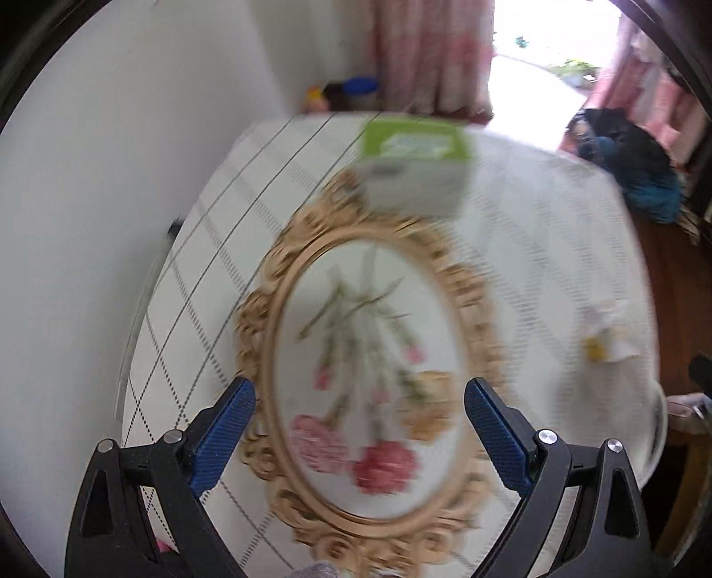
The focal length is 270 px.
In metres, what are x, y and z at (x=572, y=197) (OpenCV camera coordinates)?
(0.239, -0.118, 0.221)

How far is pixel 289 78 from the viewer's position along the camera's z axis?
0.690 metres

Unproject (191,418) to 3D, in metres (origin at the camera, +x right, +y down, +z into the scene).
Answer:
(-0.138, 0.096, 0.181)

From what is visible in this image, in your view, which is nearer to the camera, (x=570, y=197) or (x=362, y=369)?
(x=362, y=369)

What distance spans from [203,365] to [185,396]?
0.034 meters

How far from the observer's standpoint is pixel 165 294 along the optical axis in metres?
0.227

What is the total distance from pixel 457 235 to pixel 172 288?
271 mm

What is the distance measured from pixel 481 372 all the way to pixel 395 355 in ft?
0.205

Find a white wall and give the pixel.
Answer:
[111,178]

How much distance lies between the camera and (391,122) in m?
0.169

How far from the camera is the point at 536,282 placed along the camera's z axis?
0.627ft

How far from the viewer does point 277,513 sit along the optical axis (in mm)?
150

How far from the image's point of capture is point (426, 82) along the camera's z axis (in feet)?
2.620

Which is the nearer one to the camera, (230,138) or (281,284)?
(281,284)

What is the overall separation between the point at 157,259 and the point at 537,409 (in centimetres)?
61.4

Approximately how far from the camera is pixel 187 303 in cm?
21.9

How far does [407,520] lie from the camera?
0.141 meters

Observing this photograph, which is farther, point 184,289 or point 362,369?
point 184,289
